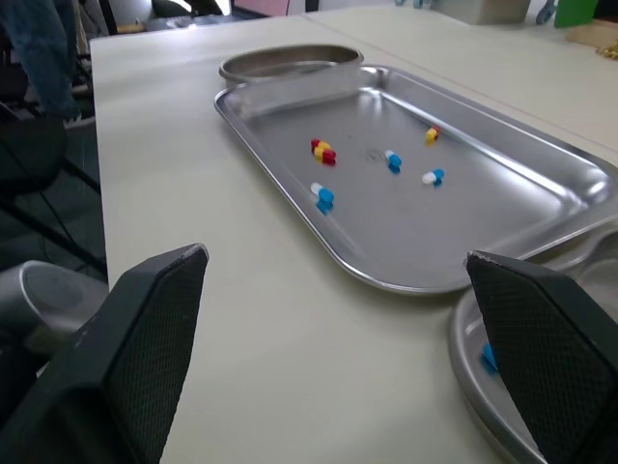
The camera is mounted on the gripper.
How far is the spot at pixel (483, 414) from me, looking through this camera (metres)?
0.128 m
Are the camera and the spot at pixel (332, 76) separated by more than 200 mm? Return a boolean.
True
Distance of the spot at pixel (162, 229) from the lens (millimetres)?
250 mm
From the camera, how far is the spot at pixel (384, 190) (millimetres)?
275 mm
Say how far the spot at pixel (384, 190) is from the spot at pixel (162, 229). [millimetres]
158 mm
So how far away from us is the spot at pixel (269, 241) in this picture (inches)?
9.3 in
